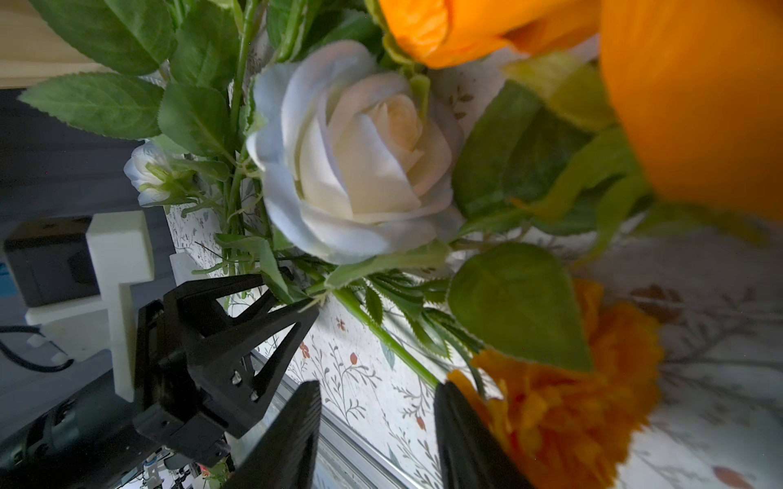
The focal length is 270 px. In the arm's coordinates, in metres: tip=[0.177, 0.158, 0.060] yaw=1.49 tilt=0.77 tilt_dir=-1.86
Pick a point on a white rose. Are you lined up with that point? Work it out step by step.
White rose: pixel (349, 157)
Where the gripper would land, going straight down: (445, 337)
Gap right in the picture ≈ -0.013 m
Gap up in the picture ≈ 0.074 m
Picture right, in the arm's axes = (cos(yaw), sin(yaw)) = (cos(1.49), sin(1.49)) = (0.081, 0.997)
Picture up, in the arm's axes = (-sin(yaw), cos(yaw)) = (-0.997, 0.081)
Move = gap right × picture right + gap up × picture up = -0.013 × (0.081, 0.997) + 0.074 × (-0.997, 0.081) = (-0.075, -0.007) m
Target = tip + move = (0.177, 0.158) + (-0.075, -0.007) = (0.102, 0.151) m
Distance to move = √((-0.075)² + (-0.007)²) = 0.075 m
Lined up (within 0.02 m)? 0.075 ≥ 0.02, so no
